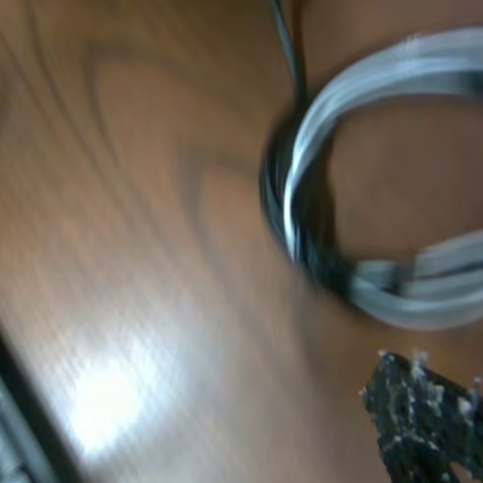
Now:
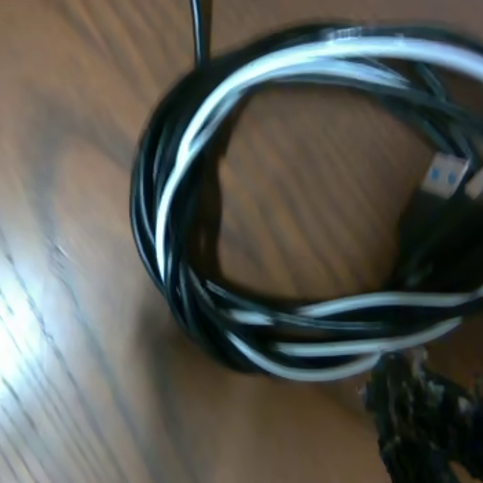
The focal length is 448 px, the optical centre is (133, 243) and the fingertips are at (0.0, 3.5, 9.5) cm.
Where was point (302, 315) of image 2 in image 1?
[421, 260]
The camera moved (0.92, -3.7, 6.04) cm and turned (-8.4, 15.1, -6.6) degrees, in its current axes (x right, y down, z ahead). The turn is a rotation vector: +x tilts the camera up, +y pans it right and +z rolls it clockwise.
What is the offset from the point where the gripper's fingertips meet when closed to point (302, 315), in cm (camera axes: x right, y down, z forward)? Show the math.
In image 1: (421, 260)
Lens distortion: small
Without the rotation = (421, 260) rotated by (8.4, -15.1, 6.6) degrees = (276, 219)
Disparity in y = 219 - 315 = -96 px
Pixels from centre = 219 - 243 = -24 px
Depth = (focal length * move down - pixels from centre * move ahead) / disparity = (448 * (-3.7) - (-24) * 6.04) / (-96) = (-1657.6 - (-144.96)) / (-96) = -1512.64 / (-96) = 15.8 cm
Right of the camera = (x - centre x) * depth / focal length = (302 - 133) * 15.8 / 448 = 6.0 cm
Down from the camera = (y - centre y) * depth / focal length = (315 - 243) * 15.8 / 448 = 2.5 cm
From the fingertips = (right, down, depth) - fingertips = (6.0, 2.5, 15.8) - (0.0, 3.5, 9.5) = (6.0, -1.0, 6.3) cm
If I closed now, would that point be between the fingertips? no
